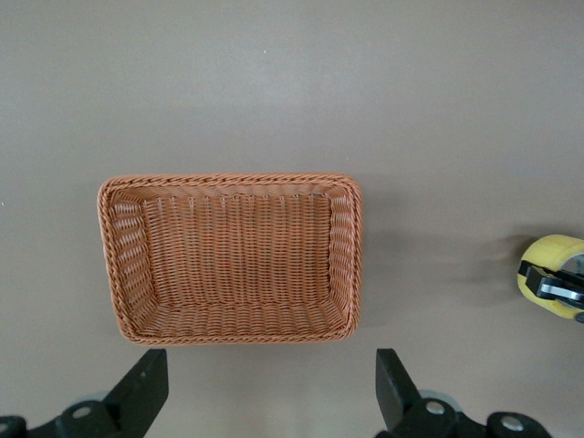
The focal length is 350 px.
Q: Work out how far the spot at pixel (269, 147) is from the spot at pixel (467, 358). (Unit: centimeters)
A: 48.0
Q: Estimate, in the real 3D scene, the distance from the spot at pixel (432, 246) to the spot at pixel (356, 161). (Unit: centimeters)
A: 18.0
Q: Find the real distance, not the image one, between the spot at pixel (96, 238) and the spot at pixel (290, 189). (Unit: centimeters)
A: 30.2
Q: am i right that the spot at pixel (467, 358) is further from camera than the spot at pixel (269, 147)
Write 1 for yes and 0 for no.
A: 1
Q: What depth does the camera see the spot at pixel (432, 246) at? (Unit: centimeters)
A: 54.5
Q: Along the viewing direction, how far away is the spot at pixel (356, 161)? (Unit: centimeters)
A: 51.1
